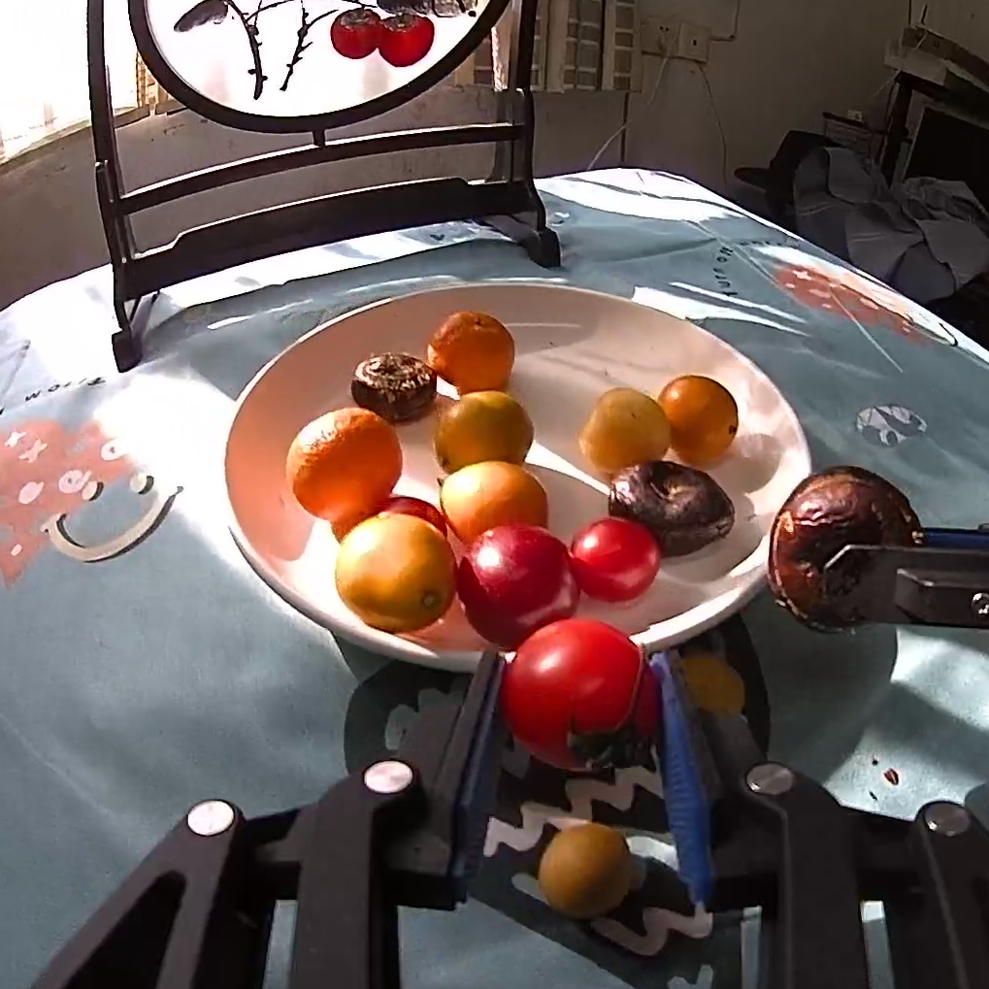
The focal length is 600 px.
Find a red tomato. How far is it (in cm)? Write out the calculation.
Location: (573, 690)
Edges: (574, 618), (585, 767)
Span in the image = √((585 - 574)² + (767 - 618)²) = 149 px
Real span ≈ 2.9 cm
Distance = focal length × real span / span in the image = 600 × 2.9 / 149 = 11.7 cm
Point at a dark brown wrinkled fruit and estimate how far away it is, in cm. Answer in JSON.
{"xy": [840, 544], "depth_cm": 13.3}
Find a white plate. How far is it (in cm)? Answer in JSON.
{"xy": [733, 365], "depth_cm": 30.2}
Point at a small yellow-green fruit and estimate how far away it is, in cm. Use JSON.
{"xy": [584, 870], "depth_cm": 13.5}
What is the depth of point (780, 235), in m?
0.550
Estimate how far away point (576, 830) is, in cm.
14.7
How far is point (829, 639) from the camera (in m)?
0.214
